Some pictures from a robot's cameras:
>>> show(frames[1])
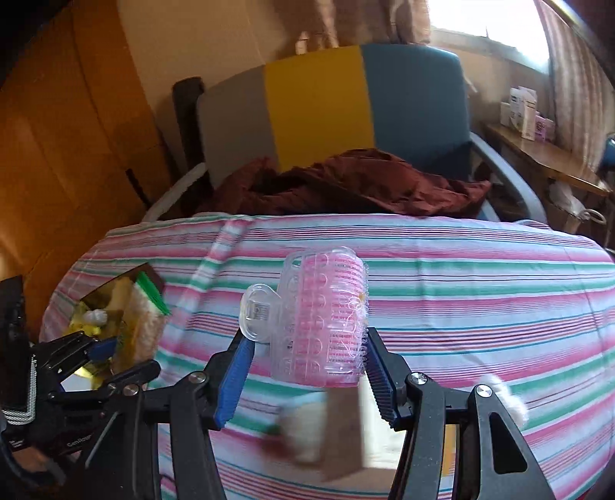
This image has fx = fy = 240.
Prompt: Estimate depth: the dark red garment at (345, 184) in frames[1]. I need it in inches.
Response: 18.6 in

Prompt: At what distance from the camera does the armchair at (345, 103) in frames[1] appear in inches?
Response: 26.6 in

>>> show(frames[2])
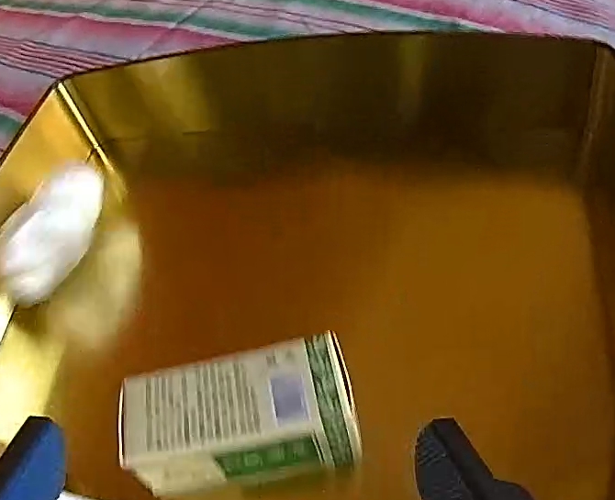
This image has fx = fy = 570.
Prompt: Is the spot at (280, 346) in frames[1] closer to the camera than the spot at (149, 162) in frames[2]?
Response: Yes

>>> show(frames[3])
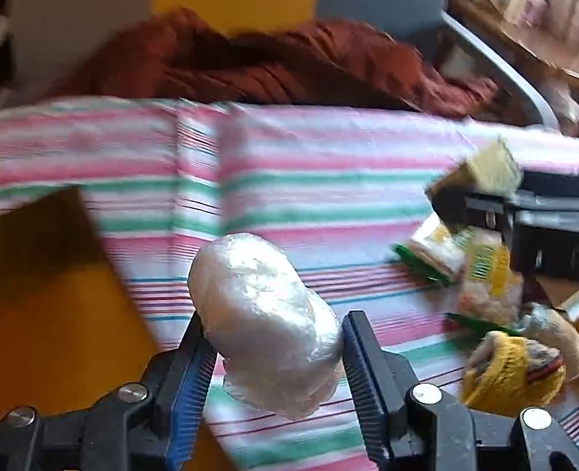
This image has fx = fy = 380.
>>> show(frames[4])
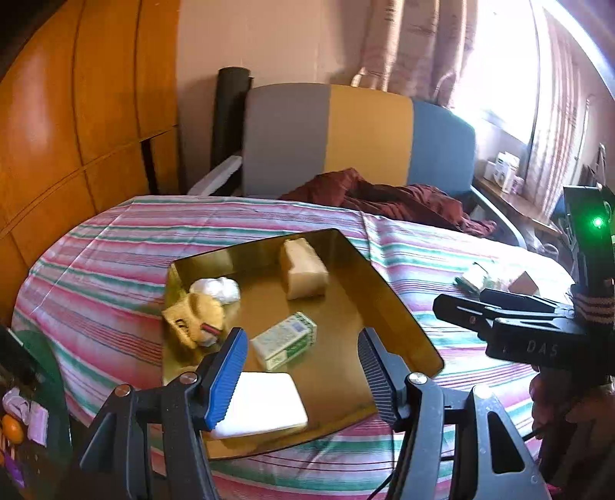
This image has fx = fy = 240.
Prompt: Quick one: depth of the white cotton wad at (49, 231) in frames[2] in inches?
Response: 8.5 in

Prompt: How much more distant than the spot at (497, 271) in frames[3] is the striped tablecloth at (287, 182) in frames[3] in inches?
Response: 2.9 in

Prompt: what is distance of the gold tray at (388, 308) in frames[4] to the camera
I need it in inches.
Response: 11.7 in

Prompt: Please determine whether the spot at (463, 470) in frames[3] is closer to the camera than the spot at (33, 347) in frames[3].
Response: Yes

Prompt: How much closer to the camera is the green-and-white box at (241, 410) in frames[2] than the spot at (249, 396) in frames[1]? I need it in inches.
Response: 2.5 in

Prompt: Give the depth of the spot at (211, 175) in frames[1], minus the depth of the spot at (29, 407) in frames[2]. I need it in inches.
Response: 31.1 in

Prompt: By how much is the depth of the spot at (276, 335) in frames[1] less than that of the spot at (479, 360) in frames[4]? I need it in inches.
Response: 5.8 in

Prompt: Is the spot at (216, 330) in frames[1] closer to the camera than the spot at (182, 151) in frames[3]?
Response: Yes

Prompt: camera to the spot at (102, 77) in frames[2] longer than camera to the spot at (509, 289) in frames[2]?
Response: Yes

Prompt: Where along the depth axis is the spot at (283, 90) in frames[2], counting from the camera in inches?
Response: 10.5 in

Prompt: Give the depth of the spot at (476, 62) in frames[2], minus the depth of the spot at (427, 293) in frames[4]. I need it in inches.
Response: -5.0 in

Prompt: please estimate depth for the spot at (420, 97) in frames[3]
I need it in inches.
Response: 21.9 in

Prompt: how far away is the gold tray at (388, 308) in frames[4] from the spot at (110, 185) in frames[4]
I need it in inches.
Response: 42.5 in

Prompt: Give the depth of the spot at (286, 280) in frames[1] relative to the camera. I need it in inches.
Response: 4.6 in

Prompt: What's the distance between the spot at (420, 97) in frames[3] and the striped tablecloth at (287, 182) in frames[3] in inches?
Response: 13.4 in

